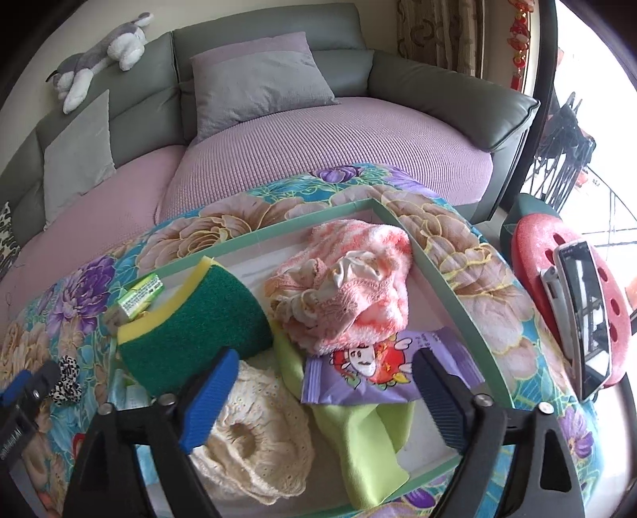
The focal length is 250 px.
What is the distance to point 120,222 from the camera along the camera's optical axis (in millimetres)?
356

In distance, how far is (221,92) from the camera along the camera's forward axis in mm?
485

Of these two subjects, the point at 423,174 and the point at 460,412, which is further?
the point at 423,174

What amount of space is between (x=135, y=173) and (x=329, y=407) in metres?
0.74

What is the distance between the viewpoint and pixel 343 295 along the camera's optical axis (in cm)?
12.7

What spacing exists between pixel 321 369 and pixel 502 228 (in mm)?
855

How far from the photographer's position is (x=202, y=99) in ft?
1.62

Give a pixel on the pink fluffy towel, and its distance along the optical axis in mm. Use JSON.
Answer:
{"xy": [358, 287], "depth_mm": 130}

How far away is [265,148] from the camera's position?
41.8cm

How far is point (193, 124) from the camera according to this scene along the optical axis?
2.126 feet

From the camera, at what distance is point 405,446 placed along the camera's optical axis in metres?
0.13

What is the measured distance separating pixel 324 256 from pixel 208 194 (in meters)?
0.29

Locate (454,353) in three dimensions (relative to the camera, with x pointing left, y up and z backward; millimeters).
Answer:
(-87, -47, -140)

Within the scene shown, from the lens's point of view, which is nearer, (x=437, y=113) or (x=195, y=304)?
(x=195, y=304)

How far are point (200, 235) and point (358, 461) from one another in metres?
0.29

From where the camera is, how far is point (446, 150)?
1.461 feet

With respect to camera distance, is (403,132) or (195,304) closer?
(195,304)

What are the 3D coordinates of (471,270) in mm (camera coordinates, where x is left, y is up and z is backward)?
(-141, 10, -202)
